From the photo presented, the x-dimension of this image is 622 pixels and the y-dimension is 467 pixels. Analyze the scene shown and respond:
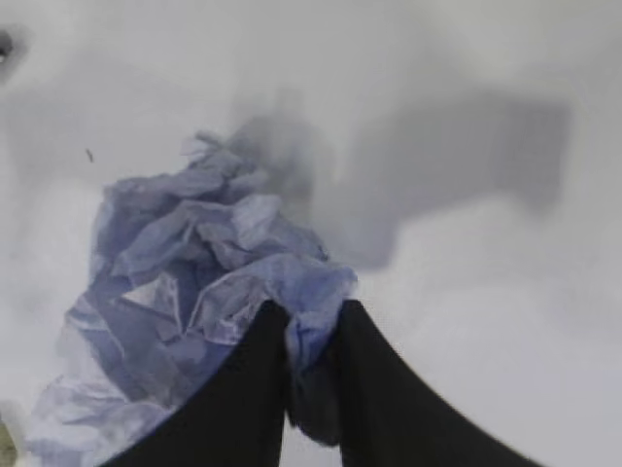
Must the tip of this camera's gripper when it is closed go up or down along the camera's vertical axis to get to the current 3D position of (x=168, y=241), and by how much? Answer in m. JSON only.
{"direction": "up", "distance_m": 0.019}

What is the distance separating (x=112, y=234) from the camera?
12.3 cm

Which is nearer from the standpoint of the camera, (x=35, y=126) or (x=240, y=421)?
(x=240, y=421)

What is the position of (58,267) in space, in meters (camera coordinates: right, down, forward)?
(-0.078, 0.016, 0.147)

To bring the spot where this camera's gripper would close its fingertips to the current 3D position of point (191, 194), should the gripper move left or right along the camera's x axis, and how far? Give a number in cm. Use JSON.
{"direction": "left", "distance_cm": 3.1}

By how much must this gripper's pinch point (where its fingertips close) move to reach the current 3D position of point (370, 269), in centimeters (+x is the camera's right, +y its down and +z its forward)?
(1.8, -1.0, 2.0)

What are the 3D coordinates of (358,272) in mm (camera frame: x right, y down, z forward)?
(13, 17, 141)

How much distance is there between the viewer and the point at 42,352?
157 mm

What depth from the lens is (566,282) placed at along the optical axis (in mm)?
138

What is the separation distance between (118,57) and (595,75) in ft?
0.405

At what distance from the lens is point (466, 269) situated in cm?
13.9

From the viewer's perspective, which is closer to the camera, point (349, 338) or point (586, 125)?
point (349, 338)

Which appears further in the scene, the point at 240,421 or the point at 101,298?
the point at 101,298

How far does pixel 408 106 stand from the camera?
0.127 m

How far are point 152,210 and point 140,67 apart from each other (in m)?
0.038

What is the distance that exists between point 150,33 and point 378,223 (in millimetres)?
80

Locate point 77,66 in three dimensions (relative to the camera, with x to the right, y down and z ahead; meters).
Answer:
(-0.063, -0.040, 0.129)

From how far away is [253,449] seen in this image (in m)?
0.063

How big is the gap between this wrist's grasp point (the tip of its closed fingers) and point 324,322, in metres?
0.016

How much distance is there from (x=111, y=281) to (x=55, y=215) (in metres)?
0.035

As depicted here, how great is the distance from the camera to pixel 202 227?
124 mm

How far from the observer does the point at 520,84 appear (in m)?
0.123

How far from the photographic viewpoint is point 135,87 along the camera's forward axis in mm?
130

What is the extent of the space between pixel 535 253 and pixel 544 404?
0.168 feet

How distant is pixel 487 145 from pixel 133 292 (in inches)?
3.96

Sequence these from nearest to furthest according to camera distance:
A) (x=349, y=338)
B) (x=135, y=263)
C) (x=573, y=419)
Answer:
(x=349, y=338), (x=135, y=263), (x=573, y=419)

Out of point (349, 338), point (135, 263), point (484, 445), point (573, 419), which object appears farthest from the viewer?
point (573, 419)
